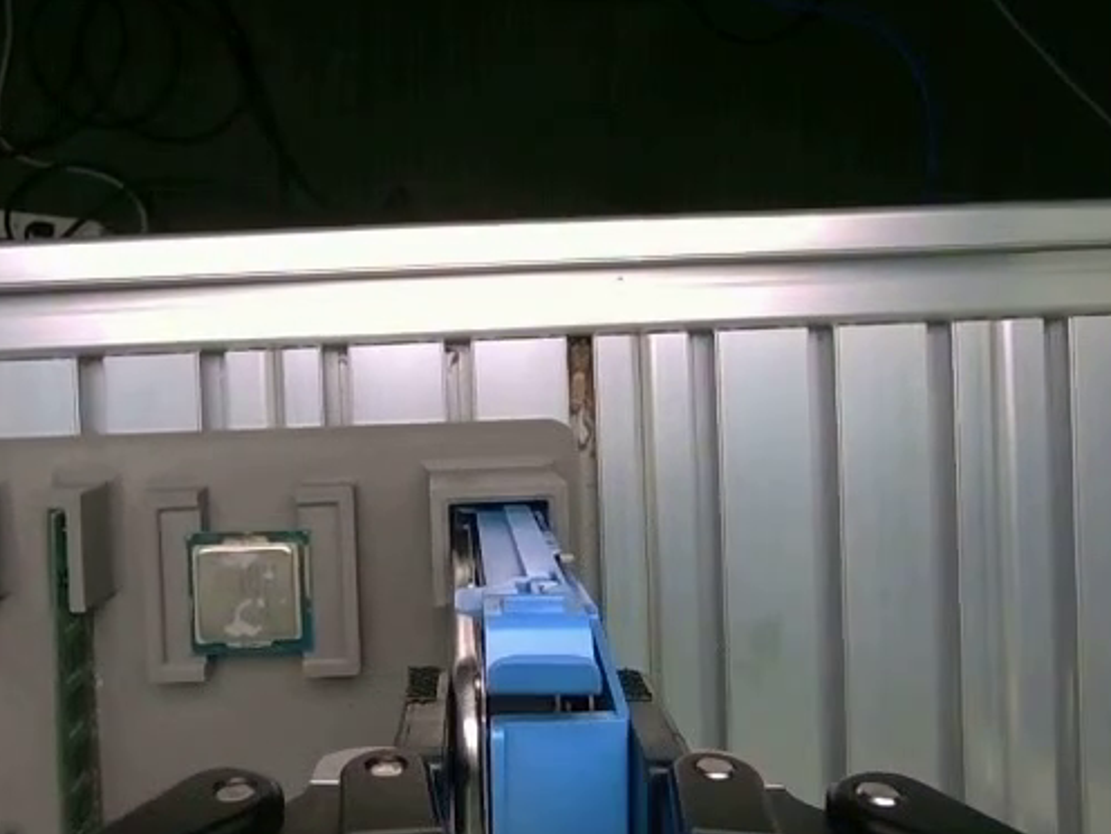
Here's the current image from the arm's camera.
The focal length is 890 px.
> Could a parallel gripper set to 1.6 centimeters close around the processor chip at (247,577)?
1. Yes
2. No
2.
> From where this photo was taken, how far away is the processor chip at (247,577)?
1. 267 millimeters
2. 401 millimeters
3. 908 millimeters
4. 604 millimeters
1.
